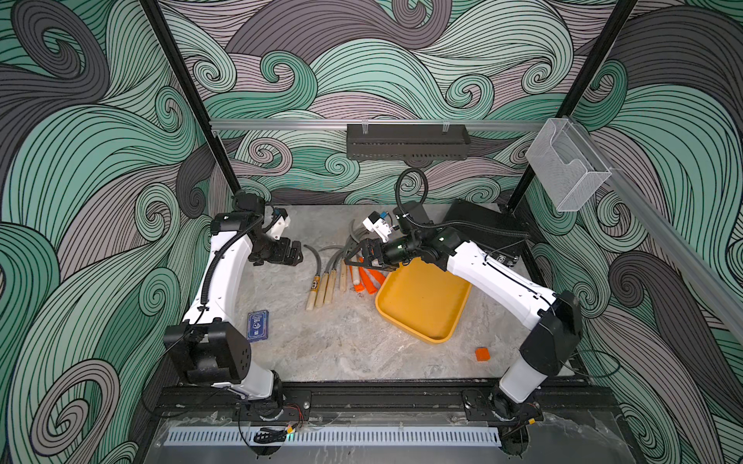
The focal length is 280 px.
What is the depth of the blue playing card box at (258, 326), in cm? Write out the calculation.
Opposite edges: (258, 310), (258, 341)
Physical size: about 9.4 cm
Size in the image = 341 - 310 = 31 px
Distance from the camera = focal length * physical size / size in the image = 280 * 9.4 / 31 = 84.9 cm
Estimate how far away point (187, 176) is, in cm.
89.5
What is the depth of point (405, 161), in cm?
112.0
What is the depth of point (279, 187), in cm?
120.0
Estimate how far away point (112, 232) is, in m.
0.627
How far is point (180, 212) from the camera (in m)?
0.858
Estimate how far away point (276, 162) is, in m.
1.106
